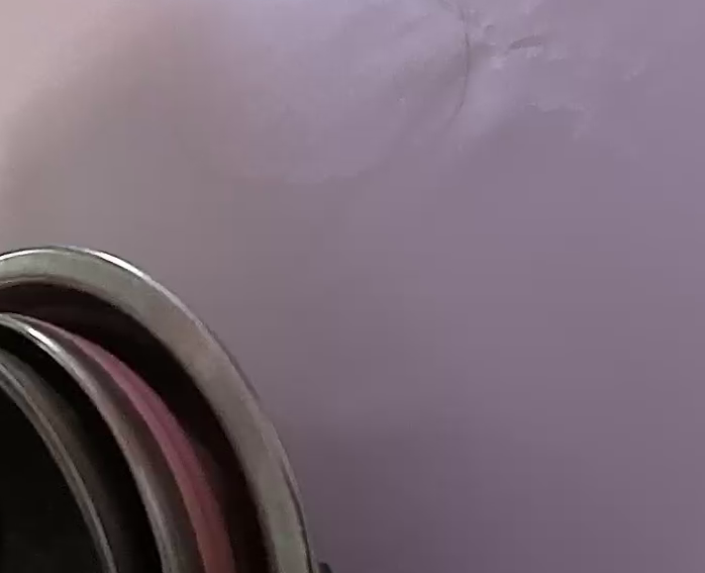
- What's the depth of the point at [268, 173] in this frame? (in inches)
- Somewhere near 7in.
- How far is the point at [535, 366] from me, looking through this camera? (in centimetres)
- Around 13cm.
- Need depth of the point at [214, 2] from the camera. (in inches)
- Depth: 8in.
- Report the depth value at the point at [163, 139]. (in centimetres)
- That's 19cm.
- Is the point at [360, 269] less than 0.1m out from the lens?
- No
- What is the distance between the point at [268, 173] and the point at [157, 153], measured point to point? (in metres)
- Around 0.05m.
